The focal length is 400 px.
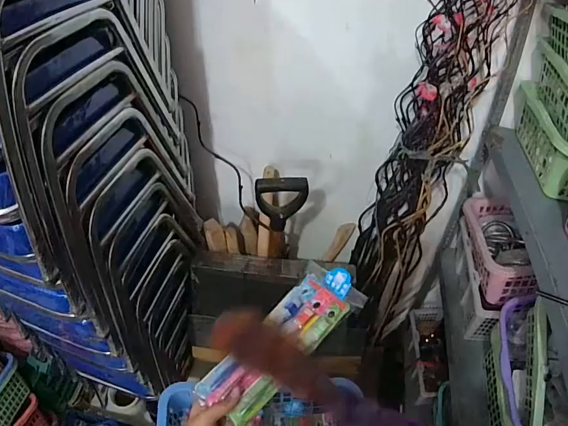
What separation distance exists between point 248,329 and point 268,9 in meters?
0.70

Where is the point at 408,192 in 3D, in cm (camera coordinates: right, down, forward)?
(32.2, -5.2, 99.3)

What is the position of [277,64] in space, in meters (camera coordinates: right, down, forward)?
(-0.017, -0.359, 0.918)

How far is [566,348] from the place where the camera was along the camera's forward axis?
454 mm

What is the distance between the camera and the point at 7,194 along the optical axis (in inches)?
16.57

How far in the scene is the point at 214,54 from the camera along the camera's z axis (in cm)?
92.5

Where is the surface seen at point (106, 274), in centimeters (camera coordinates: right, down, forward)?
(-32.5, 11.4, 67.3)

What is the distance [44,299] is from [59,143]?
15.16 inches

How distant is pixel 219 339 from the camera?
0.45 meters

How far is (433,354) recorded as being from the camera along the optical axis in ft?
4.08

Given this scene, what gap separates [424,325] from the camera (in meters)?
1.41

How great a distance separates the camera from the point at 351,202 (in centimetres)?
115.8

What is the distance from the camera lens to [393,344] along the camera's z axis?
5.204 feet

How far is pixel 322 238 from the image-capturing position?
1.25m
